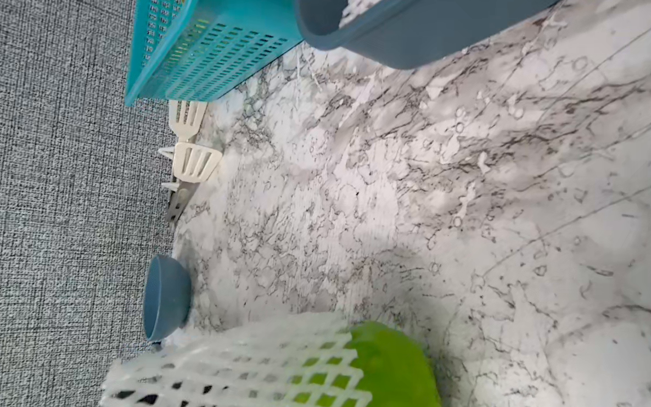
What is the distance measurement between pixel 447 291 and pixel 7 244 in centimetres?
72.7

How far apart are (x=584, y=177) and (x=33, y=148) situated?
78.4 centimetres

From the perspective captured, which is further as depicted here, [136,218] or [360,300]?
[136,218]

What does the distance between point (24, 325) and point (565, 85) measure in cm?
80.7

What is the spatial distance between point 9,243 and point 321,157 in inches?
23.76

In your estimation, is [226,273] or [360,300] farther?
[226,273]

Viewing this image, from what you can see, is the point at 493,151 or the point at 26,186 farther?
the point at 26,186

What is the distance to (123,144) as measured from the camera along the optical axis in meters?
0.736

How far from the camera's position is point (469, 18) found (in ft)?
0.544

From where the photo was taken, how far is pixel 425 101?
0.224 metres

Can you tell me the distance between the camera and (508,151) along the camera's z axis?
0.564ft

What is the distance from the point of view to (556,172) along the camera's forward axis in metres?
0.150

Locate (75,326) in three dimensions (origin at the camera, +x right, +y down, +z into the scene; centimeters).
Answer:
(-42.7, 20.3, 68.5)

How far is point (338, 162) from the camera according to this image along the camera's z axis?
11.55 inches

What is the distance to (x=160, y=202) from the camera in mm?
760

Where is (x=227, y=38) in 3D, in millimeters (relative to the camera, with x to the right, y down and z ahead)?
(-83, -134, 351)

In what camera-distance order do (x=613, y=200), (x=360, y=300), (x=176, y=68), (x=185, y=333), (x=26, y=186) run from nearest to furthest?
(x=613, y=200) < (x=360, y=300) < (x=176, y=68) < (x=185, y=333) < (x=26, y=186)

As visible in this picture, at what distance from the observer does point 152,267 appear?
1.983ft

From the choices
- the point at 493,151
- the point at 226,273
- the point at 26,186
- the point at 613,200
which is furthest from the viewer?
the point at 26,186

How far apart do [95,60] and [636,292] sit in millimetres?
829

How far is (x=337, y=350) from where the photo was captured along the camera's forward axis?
0.529 feet

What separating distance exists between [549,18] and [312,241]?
21.4 centimetres

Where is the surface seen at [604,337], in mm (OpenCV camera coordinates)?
(106, 47, 124)
